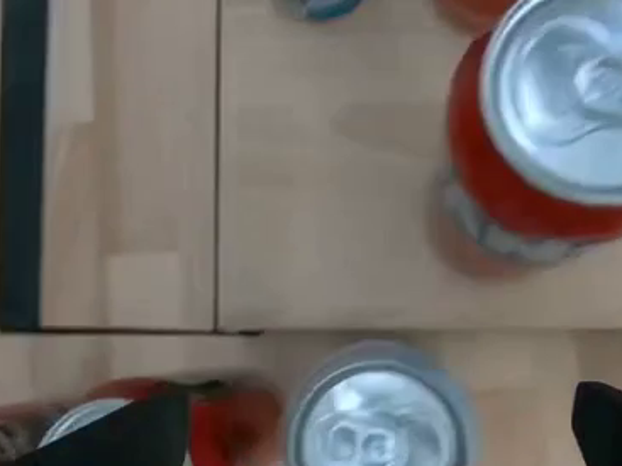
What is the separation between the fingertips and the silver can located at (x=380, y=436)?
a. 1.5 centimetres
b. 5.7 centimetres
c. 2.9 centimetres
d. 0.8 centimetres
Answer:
b
